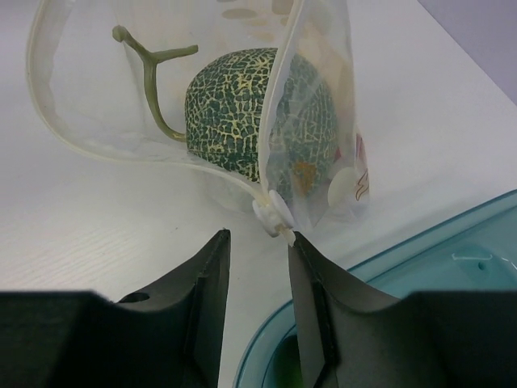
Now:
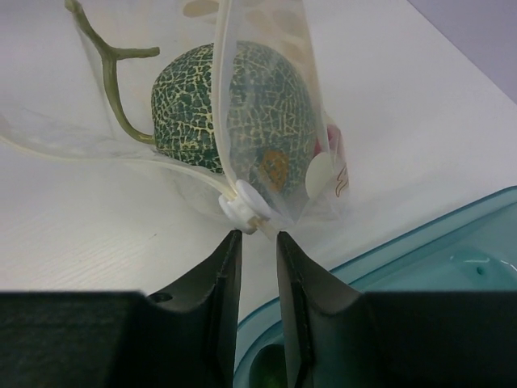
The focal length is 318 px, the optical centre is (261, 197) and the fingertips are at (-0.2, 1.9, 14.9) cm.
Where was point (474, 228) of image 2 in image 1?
[480, 227]
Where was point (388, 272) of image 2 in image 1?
[398, 269]
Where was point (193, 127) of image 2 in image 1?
[220, 132]
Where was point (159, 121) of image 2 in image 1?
[190, 124]
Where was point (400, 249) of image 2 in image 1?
[416, 248]
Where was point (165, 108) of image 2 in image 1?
[196, 113]
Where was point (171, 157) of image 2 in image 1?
[201, 158]
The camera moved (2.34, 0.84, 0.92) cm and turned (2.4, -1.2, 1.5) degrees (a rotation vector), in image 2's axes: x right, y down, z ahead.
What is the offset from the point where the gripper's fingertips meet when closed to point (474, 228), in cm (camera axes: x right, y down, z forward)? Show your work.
Same point in image 1: (480, 227)
Lens distortion: small
Without the rotation = (480, 227) rotated by (-2.4, 1.2, -1.5) degrees = (492, 235)
Disparity in x = 492 − 474 = 18 px
Pixels from centre = 492 − 261 = 231 px
Depth = (focal length × move right − pixels from centre × move ahead) ÷ disparity = (318 × 2.34 − 231 × 0.92) ÷ 18 = (744.12 − 212.52) ÷ 18 = 531.6 ÷ 18 = 29.5 cm
Right of the camera ≈ 20.1 cm
Down from the camera ≈ 2.9 cm
From the fingertips = (right, down, depth) − fingertips = (20.1, 2.9, 29.5) − (-0.2, 1.9, 14.9) = (20.3, 1.0, 14.6) cm
Between the fingers? no
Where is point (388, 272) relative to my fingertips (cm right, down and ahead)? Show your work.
Same point in image 1: (398, 269)
Lens distortion: small
Without the rotation = (398, 269) rotated by (-2.4, 1.2, -1.5) degrees = (409, 280)
Disparity in x = 409 − 388 = 21 px
Pixels from centre = 409 − 261 = 148 px
Depth = (focal length × move right − pixels from centre × move ahead) ÷ disparity = (318 × 2.34 − 148 × 0.92) ÷ 21 = (744.12 − 136.16) ÷ 21 = 607.96 ÷ 21 = 29.0 cm
Right of the camera = (x − centre x) × depth ÷ focal length = (388 − 261) × 29.0 ÷ 318 = 11.6 cm
Down from the camera = (y − centre y) × depth ÷ focal length = (272 − 197) × 29.0 ÷ 318 = 6.8 cm
From the fingertips = (right, down, depth) − fingertips = (11.6, 6.8, 29.0) − (-0.2, 1.9, 14.9) = (11.8, 4.9, 14.1) cm
Between the fingers? no
